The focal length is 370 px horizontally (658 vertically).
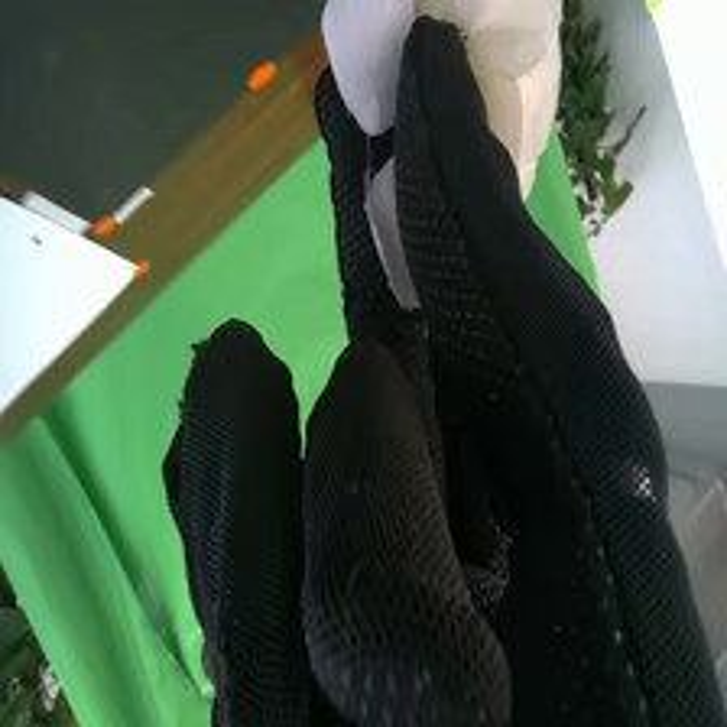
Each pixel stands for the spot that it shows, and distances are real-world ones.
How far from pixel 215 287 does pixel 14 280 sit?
1002 mm

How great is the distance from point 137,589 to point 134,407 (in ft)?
1.129

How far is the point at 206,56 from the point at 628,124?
9.984ft

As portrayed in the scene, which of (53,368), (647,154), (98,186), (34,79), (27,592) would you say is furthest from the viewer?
(647,154)

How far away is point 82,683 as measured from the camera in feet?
3.869

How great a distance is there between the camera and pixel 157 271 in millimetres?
327

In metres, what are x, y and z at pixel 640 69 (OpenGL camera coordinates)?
(1.762, 1.054, -2.337)

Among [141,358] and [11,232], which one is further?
[141,358]

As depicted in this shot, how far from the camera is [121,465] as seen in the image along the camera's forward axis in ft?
3.905

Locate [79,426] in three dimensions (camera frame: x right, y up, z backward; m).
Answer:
(-0.940, -0.122, -1.188)

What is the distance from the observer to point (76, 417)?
46.75 inches

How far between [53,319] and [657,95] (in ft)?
9.962

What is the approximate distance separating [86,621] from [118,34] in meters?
1.425

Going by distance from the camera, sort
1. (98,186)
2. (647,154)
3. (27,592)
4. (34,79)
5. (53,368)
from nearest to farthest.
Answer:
(34,79) → (98,186) → (53,368) → (27,592) → (647,154)

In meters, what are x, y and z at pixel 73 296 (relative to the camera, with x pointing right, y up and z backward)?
(-0.211, 0.026, -0.261)

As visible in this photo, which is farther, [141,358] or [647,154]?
[647,154]

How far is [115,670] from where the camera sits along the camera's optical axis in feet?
3.934

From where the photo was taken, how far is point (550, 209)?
123.1 centimetres

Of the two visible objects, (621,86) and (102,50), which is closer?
(102,50)

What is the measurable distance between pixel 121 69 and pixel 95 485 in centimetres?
131.9

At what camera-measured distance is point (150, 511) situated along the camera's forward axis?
3.957ft

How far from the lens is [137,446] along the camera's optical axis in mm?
1189

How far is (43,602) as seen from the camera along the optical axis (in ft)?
3.797
